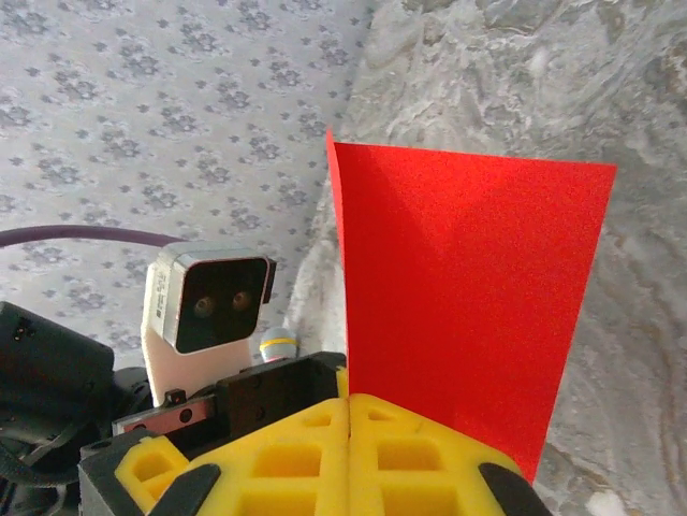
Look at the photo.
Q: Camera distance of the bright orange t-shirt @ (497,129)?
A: not found
Q: From the camera, how far is the spot at (303,97)?
A: 648 mm
Q: In terms of distance from the camera, by what margin does the spot at (642,233) exceed the paper @ (462,301)?
A: 117 mm
